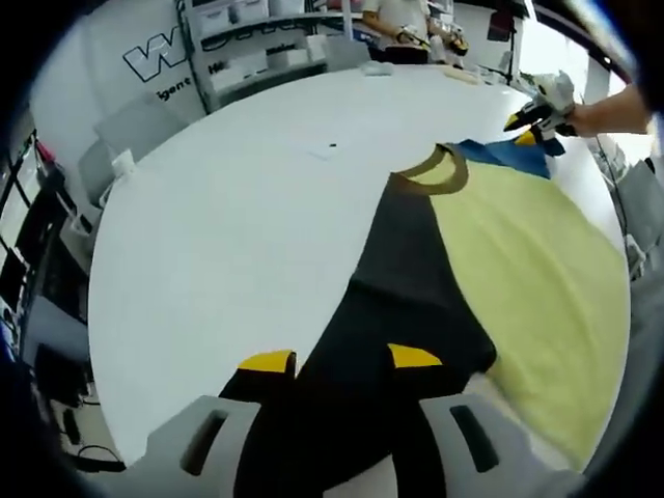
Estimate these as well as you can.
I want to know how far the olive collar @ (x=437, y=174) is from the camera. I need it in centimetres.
23.6
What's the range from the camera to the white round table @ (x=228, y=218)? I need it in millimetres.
228
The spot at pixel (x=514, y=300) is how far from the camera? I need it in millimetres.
139
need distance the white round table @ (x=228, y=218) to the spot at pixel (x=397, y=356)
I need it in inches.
8.7
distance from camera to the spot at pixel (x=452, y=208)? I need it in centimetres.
20.4
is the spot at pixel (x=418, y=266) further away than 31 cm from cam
no
